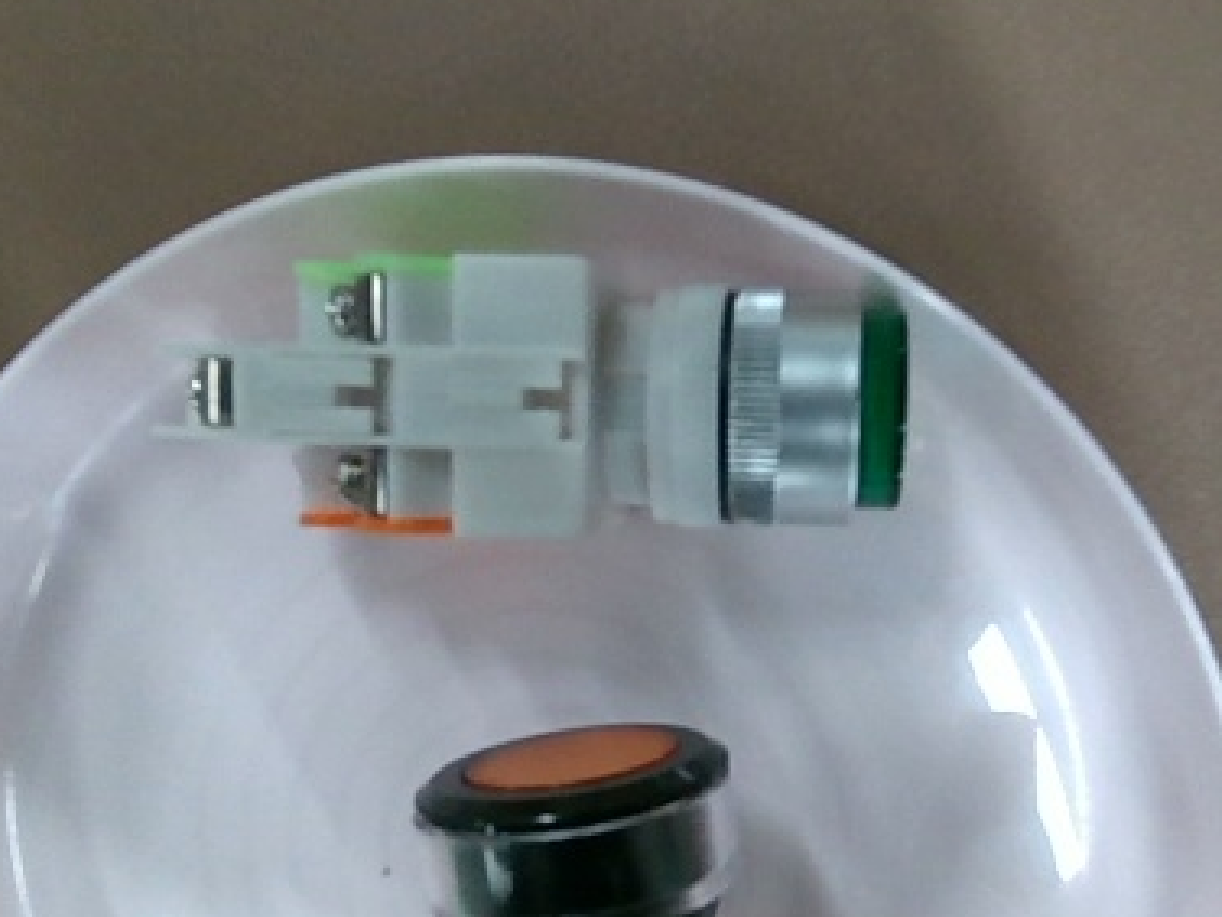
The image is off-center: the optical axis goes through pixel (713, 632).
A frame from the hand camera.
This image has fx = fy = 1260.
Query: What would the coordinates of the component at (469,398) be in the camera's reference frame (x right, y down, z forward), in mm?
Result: -26, -25, 133
